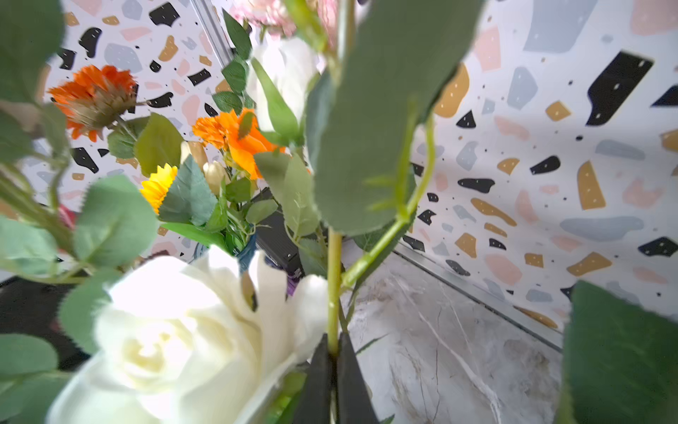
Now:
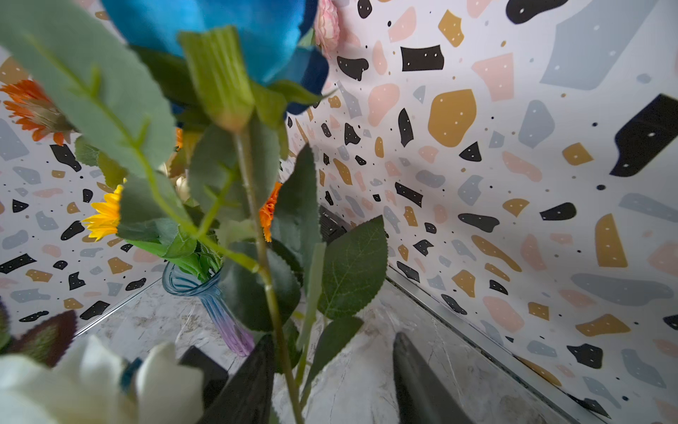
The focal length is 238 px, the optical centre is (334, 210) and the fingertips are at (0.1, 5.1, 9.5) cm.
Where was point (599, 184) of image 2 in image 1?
[577, 136]
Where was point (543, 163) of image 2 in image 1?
[529, 123]
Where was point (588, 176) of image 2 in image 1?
[568, 130]
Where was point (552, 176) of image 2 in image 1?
[538, 133]
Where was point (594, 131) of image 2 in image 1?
[570, 89]
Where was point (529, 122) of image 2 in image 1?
[516, 87]
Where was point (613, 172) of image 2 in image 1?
[588, 123]
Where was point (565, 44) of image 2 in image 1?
[541, 13]
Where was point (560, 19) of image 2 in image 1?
out of view
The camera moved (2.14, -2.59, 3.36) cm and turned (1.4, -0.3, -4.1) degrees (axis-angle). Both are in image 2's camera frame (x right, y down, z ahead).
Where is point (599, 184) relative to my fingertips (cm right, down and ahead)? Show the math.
Match in image 1: (577, 136)
Lens distortion: small, but non-square pixels can throw off triangulation
Depth: about 20.9 cm
Right of the camera: about 23.4 cm
Down from the camera: about -2.1 cm
From the fingertips = (right, down, depth) - fingertips = (23.4, -2.1, 20.9) - (0.1, 5.1, 9.5) = (23.3, -7.2, 11.4) cm
Between the fingers? no
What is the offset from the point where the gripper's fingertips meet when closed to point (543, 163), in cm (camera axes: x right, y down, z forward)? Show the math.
Match in image 1: (529, 123)
Lens distortion: small, but non-square pixels can throw off triangulation
Depth: about 23.2 cm
Right of the camera: about 20.5 cm
Down from the camera: about -4.3 cm
From the fingertips = (right, down, depth) - fingertips = (20.5, -4.3, 23.2) - (0.1, 5.1, 9.5) = (20.4, -9.4, 13.7) cm
Between the fingers? no
